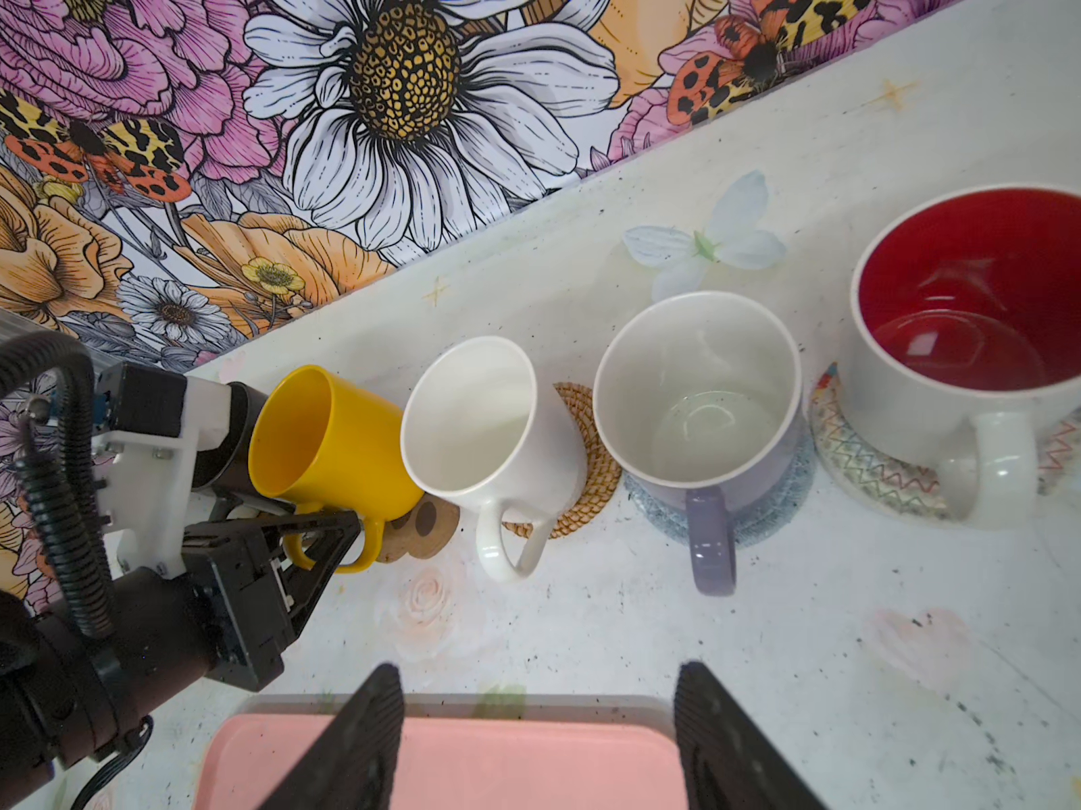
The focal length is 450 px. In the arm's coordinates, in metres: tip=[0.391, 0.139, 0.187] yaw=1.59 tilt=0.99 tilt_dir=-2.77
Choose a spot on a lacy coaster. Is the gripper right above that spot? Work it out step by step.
Lacy coaster: pixel (870, 470)
Spot straight below the gripper: (691, 667)
Error right in the image: about 0.101 m
Error up in the image: about 0.083 m
Image right, in the arm's axes = (cos(yaw), sin(yaw)) = (cos(1.59), sin(1.59)) = (-0.019, 1.000)
Image up, in the arm's axes = (-sin(yaw), cos(yaw)) = (-1.000, -0.019)
Move = error right * image right + error up * image up = 0.101 * (-0.019, 1.000) + 0.083 * (-1.000, -0.019) = (-0.085, 0.099) m
New position = tip + move = (0.391, 0.139) + (-0.085, 0.099) = (0.306, 0.238) m
Length of the move = sqrt((-0.085)^2 + 0.099^2) = 0.130 m
Lined up (within 0.02 m)? 0.130 >= 0.02, so no
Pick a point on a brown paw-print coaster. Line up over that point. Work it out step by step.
Brown paw-print coaster: pixel (428, 527)
Spot straight below the gripper: (691, 667)
Error right in the image: about -0.178 m
Error up in the image: about 0.087 m
Image right, in the arm's axes = (cos(yaw), sin(yaw)) = (cos(1.59), sin(1.59)) = (-0.019, 1.000)
Image up, in the arm's axes = (-sin(yaw), cos(yaw)) = (-1.000, -0.019)
Move = error right * image right + error up * image up = -0.178 * (-0.019, 1.000) + 0.087 * (-1.000, -0.019) = (-0.084, -0.180) m
New position = tip + move = (0.391, 0.139) + (-0.084, -0.180) = (0.307, -0.041) m
Length of the move = sqrt((-0.084)^2 + (-0.180)^2) = 0.199 m
Lined up to begin with (within 0.02 m)? 0.199 >= 0.02, so no
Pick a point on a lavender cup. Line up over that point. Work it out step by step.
Lavender cup: pixel (698, 392)
Spot straight below the gripper: (691, 667)
Error right in the image: about 0.027 m
Error up in the image: about 0.139 m
Image right, in the arm's axes = (cos(yaw), sin(yaw)) = (cos(1.59), sin(1.59)) = (-0.019, 1.000)
Image up, in the arm's axes = (-sin(yaw), cos(yaw)) = (-1.000, -0.019)
Move = error right * image right + error up * image up = 0.027 * (-0.019, 1.000) + 0.139 * (-1.000, -0.019) = (-0.140, 0.024) m
New position = tip + move = (0.391, 0.139) + (-0.140, 0.024) = (0.251, 0.163) m
Length of the move = sqrt((-0.140)^2 + 0.024^2) = 0.142 m
Lined up to begin with (within 0.02 m)? 0.142 >= 0.02, so no
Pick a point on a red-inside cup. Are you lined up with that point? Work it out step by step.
Red-inside cup: pixel (1004, 294)
Spot straight below the gripper: (691, 667)
Error right in the image: about 0.159 m
Error up in the image: about 0.136 m
Image right, in the arm's axes = (cos(yaw), sin(yaw)) = (cos(1.59), sin(1.59)) = (-0.019, 1.000)
Image up, in the arm's axes = (-sin(yaw), cos(yaw)) = (-1.000, -0.019)
Move = error right * image right + error up * image up = 0.159 * (-0.019, 1.000) + 0.136 * (-1.000, -0.019) = (-0.139, 0.156) m
New position = tip + move = (0.391, 0.139) + (-0.139, 0.156) = (0.252, 0.295) m
Length of the move = sqrt((-0.139)^2 + 0.156^2) = 0.209 m
Lined up (within 0.02 m)? 0.209 >= 0.02, so no
